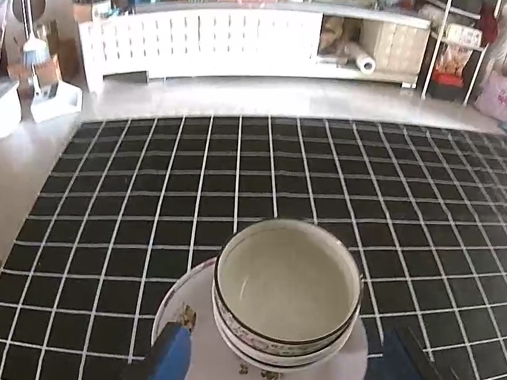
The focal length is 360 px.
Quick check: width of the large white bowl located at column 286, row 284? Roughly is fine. 103 mm
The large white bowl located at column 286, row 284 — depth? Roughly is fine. 265 mm
